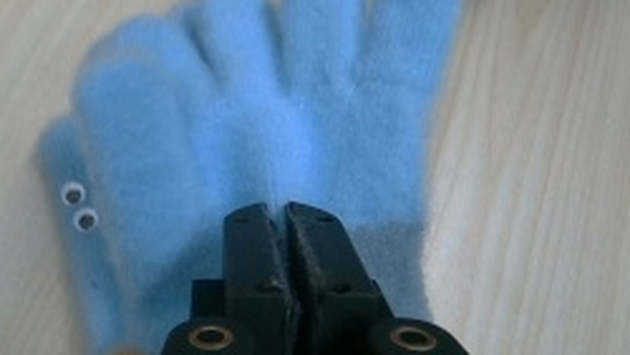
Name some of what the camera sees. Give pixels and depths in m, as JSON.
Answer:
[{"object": "blue glove", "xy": [263, 154], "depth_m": 0.122}]

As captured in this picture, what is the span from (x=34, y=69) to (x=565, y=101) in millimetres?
151

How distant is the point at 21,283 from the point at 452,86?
127 millimetres

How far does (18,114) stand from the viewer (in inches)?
4.98

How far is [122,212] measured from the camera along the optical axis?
0.103 metres

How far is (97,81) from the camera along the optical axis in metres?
0.113

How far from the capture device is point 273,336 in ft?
0.255

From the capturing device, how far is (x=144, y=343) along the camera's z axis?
9.2cm

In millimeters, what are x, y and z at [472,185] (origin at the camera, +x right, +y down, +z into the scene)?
(41, 2, 155)

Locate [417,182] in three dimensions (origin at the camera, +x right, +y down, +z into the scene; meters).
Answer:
(0.024, 0.001, 0.136)

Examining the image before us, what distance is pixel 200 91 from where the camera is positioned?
12.9 centimetres

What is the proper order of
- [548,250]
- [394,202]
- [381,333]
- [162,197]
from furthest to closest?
[548,250], [394,202], [162,197], [381,333]

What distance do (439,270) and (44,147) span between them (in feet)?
0.328

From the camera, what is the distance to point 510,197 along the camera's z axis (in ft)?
0.513

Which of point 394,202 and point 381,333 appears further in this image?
point 394,202

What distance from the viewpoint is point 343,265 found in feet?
0.284

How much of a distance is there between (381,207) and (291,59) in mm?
45

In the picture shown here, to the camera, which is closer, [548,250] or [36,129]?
[36,129]
